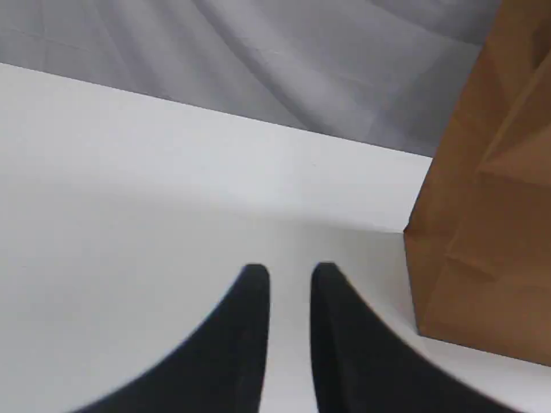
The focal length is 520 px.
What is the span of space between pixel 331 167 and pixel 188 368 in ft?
1.77

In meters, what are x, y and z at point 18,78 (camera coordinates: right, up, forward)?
(-0.320, 0.160, 0.650)

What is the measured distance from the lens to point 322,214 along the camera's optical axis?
1.674ft

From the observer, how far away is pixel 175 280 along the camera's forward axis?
0.40m

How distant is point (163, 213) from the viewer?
46.2cm

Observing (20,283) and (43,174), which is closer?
(20,283)

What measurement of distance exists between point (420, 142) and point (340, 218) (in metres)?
0.67

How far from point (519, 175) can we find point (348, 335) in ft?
0.95

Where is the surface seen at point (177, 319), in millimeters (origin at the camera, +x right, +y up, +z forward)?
(-67, -78, 365)

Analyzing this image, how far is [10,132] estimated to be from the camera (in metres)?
0.53

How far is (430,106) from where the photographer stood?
107.2 centimetres

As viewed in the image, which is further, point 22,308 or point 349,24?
point 349,24

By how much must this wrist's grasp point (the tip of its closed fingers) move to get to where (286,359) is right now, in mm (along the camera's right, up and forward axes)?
(3, -80, 231)

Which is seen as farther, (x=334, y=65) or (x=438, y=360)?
(x=334, y=65)

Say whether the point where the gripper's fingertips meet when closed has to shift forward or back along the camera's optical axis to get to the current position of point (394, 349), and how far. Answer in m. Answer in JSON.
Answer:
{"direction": "back", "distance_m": 0.042}

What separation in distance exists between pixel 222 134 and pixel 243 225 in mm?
184

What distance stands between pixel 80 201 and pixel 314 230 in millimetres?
210

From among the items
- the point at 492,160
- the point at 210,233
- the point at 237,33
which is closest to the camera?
the point at 492,160

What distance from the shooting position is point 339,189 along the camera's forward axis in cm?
56.2

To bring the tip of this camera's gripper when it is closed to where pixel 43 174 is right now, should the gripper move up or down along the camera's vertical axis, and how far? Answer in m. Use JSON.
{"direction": "up", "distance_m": 0.052}

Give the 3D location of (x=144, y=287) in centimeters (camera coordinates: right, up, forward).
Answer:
(-9.5, -5.9, 38.4)

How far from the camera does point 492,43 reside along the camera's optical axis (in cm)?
39.3

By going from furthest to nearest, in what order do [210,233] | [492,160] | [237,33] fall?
[237,33]
[210,233]
[492,160]

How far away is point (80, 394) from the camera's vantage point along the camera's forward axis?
30.5 centimetres

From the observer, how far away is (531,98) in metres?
0.31

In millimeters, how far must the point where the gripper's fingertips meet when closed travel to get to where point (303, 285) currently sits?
299

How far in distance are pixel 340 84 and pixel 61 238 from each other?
75.0 cm
